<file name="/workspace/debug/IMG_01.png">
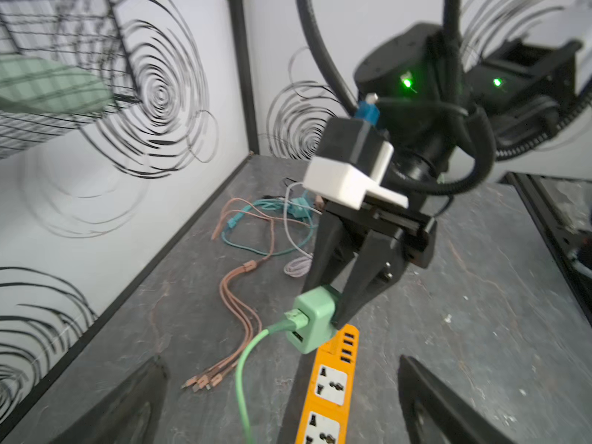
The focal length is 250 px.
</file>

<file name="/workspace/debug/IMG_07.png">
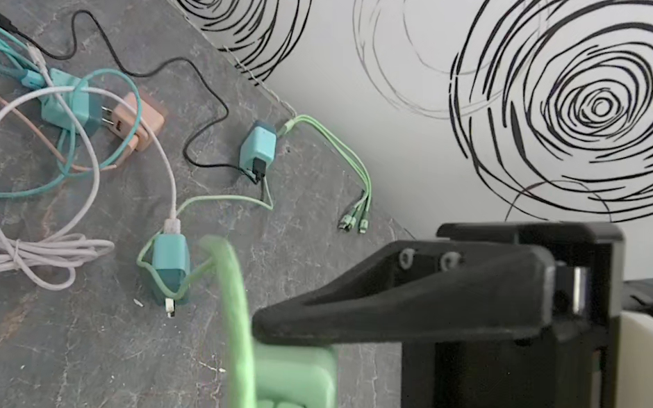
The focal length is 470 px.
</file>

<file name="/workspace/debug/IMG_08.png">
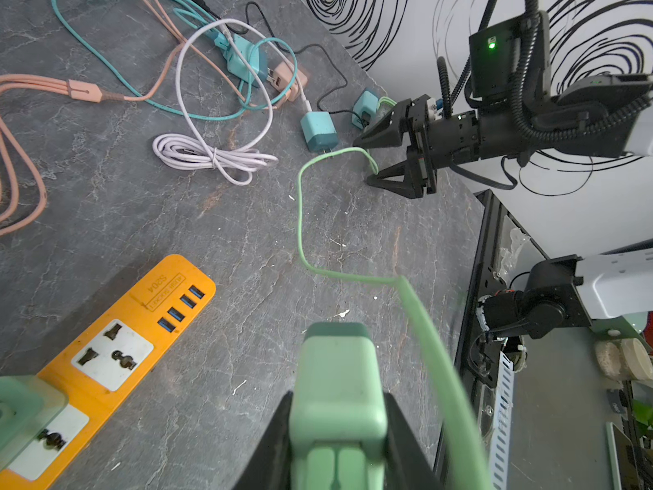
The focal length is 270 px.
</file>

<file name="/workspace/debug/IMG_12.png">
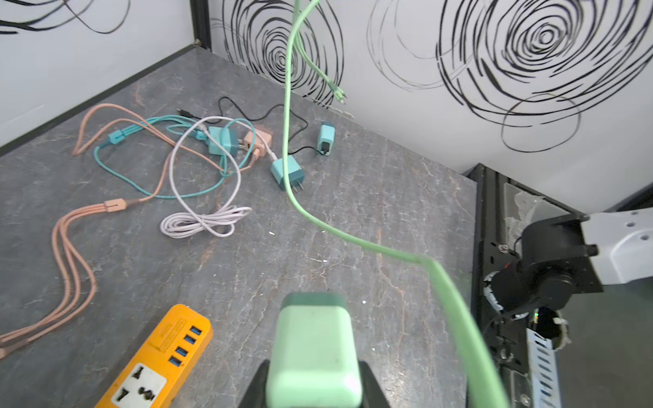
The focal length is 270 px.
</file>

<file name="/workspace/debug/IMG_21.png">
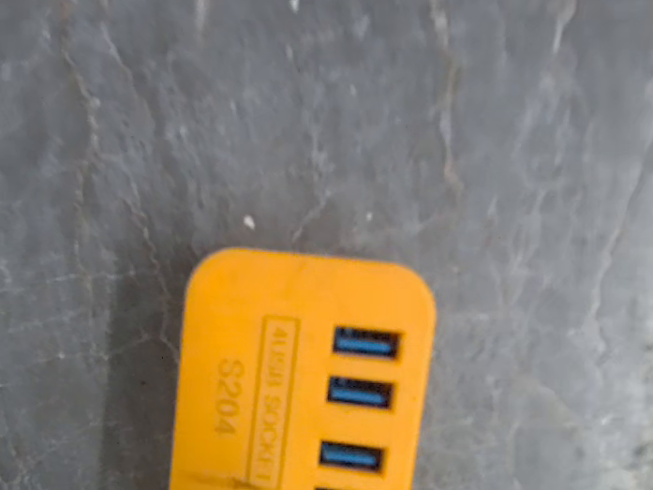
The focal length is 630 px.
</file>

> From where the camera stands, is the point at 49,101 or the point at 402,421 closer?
The point at 402,421.
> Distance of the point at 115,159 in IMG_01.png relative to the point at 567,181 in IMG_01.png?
Around 99 centimetres.
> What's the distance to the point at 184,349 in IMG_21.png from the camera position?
Around 12 centimetres.
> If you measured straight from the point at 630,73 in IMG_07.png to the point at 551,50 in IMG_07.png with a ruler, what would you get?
Around 8 centimetres.
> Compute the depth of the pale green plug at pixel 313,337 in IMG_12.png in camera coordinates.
Around 8 centimetres.
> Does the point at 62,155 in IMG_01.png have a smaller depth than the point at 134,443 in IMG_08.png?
No.
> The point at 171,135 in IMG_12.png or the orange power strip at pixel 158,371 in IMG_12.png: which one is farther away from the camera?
The point at 171,135 in IMG_12.png.
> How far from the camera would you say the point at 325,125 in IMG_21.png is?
Around 16 centimetres.
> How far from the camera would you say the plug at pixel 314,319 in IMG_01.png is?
Around 19 centimetres.
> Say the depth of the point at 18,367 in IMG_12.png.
Around 24 centimetres.
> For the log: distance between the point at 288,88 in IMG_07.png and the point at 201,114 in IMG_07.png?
Around 19 centimetres.
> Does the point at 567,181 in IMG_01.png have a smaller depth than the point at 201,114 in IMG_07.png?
No.
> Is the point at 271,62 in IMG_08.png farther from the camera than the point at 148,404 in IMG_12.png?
Yes.
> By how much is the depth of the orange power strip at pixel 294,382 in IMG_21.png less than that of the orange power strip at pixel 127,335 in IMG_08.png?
8 centimetres.
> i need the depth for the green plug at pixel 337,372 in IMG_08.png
Around 8 centimetres.
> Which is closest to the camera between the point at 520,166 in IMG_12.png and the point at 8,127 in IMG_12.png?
The point at 8,127 in IMG_12.png.
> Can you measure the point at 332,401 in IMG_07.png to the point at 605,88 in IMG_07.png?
Around 57 centimetres.
